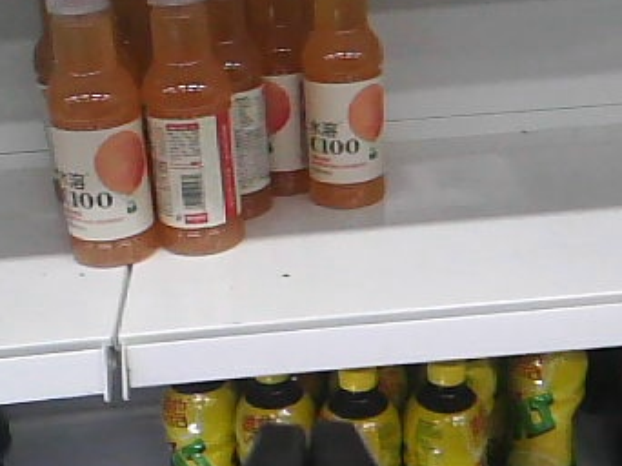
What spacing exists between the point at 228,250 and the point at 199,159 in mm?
77

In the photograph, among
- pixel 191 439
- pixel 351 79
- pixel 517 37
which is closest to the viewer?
pixel 351 79

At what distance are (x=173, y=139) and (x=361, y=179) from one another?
6.67 inches

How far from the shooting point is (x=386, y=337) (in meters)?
0.570

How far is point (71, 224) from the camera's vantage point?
653 millimetres

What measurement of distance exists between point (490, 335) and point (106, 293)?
0.854 ft

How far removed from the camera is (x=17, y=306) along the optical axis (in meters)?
0.604

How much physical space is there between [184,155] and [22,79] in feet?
0.911

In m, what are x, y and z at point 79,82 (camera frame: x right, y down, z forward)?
(-0.156, -0.100, 0.607)

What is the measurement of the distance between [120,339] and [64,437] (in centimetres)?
44.5

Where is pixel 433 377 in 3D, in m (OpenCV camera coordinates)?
(0.094, 0.112, 0.691)

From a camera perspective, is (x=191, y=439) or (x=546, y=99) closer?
(x=191, y=439)

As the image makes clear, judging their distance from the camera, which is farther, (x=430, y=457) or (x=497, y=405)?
(x=497, y=405)

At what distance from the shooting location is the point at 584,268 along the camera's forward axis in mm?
617

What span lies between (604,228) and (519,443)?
236 mm

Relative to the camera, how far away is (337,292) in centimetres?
60.3

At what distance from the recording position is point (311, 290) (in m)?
0.607

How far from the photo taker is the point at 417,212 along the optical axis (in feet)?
2.362

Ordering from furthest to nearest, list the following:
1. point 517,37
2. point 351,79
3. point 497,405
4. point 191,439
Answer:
point 517,37
point 497,405
point 191,439
point 351,79

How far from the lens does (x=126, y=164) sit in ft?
2.062

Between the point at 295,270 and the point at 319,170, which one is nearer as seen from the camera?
the point at 295,270

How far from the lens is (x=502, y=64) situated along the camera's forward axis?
86.7 cm

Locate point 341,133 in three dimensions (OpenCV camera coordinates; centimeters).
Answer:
(2.3, -7.8, 70.8)
